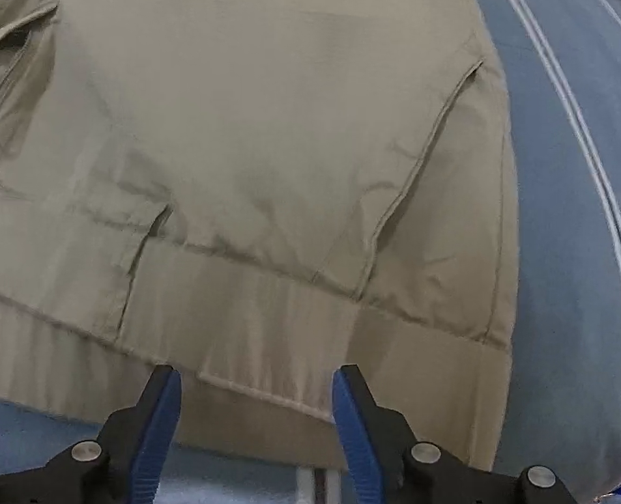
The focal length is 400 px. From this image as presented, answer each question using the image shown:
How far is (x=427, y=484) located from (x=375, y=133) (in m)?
0.17

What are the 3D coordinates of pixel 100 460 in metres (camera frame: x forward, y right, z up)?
(0.063, -0.040, -0.041)

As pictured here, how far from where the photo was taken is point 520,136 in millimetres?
234

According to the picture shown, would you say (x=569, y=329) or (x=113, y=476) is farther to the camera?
(x=569, y=329)

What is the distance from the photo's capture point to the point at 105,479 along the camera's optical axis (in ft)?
0.20

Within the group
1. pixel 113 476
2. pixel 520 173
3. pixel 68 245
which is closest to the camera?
pixel 113 476

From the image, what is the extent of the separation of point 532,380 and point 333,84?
18.8 centimetres

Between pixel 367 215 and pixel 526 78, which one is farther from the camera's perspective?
pixel 526 78

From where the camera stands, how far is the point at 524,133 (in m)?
0.23

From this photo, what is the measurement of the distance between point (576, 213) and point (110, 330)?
10.64 inches

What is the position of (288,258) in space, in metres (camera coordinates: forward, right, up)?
(0.176, -0.009, -0.003)

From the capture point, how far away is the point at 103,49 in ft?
0.63

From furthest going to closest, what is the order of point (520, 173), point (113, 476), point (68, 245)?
1. point (520, 173)
2. point (68, 245)
3. point (113, 476)

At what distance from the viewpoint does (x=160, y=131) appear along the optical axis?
18.2 centimetres

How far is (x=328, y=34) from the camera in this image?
0.21 m

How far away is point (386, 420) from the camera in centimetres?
9.4

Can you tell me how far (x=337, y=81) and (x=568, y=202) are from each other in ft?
0.54

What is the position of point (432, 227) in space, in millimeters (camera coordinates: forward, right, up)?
(194, 61, 12)

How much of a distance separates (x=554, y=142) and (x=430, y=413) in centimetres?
20.4

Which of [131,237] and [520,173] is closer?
[131,237]

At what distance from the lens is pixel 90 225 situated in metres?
0.16

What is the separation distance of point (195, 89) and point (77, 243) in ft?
0.33

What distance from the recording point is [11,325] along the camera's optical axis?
5.48 inches
